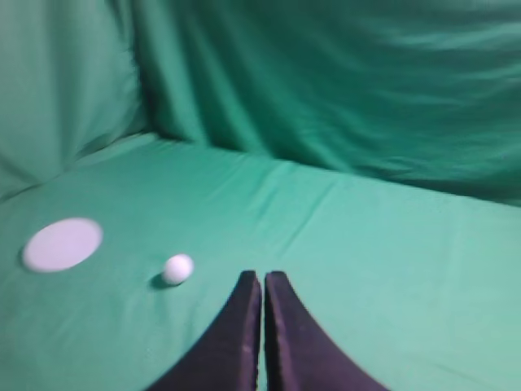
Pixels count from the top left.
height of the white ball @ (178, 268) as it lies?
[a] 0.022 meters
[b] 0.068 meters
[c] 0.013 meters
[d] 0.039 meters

[d] 0.039 meters

